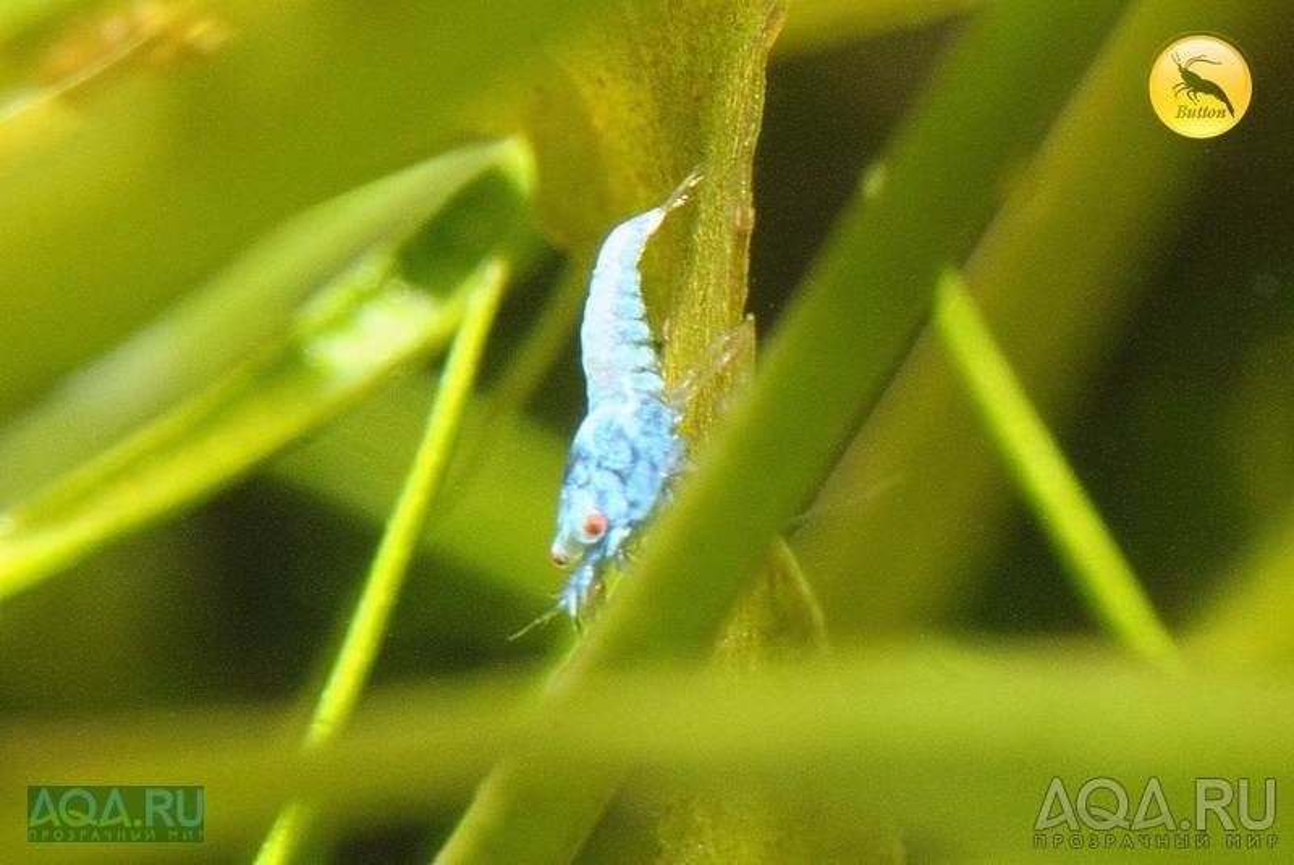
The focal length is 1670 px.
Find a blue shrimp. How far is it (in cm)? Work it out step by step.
Location: (617, 419)
Edges: (578, 623), (694, 170)
Size in pixels = √((694 - 578)² + (623 - 170)²) = 468 px
Real size ≈ 1.8 cm
Depth = focal length · real size / size in pixels = 1670 · 1.8 / 468 = 6.4 cm
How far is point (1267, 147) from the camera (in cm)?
6.0
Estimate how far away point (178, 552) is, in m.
0.07
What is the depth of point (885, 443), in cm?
6.1
